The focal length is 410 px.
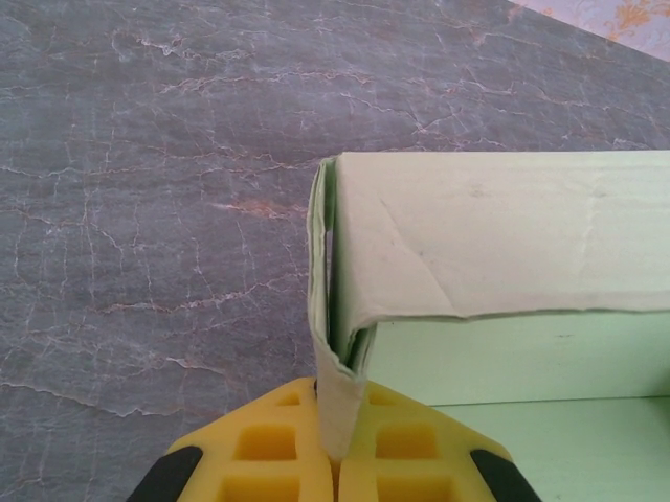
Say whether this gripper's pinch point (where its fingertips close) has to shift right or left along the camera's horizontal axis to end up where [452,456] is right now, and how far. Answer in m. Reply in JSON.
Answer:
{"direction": "right", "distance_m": 0.017}

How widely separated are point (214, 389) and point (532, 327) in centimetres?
12.3

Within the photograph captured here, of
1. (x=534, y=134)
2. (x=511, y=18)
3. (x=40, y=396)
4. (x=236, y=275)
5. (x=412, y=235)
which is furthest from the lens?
(x=511, y=18)

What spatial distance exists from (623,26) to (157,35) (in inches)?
16.91

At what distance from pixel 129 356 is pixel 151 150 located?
107 millimetres

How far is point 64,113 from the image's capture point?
21.1 centimetres

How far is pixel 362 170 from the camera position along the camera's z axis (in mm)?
69

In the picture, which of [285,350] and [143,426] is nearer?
[143,426]

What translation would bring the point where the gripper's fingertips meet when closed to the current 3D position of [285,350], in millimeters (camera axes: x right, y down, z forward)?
(-21, 9, 89)

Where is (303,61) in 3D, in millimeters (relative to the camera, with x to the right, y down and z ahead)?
(-18, -129, 276)

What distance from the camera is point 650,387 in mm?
139

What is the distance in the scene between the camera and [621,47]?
15.87 inches

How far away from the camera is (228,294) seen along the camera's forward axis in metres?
0.188

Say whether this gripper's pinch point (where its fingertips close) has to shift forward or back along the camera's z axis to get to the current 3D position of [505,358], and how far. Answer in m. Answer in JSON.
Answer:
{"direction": "forward", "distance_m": 0.027}

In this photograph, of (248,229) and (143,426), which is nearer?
(143,426)

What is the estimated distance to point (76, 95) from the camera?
0.218m

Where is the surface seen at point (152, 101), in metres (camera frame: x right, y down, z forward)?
(-0.099, -0.084, 0.229)

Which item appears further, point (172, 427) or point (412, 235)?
point (172, 427)

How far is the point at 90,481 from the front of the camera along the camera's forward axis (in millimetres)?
144

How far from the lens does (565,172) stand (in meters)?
0.070

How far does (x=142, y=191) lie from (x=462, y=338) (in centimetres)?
16.5

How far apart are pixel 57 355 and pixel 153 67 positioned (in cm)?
16.9

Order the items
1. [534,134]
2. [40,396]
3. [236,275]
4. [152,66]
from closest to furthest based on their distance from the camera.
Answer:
[40,396] < [236,275] < [152,66] < [534,134]

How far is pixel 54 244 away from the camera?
0.588 feet

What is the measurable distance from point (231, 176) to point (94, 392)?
0.119 metres

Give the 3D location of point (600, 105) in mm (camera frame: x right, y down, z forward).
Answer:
(229, -124, 345)

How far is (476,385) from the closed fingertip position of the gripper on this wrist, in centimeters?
6.1
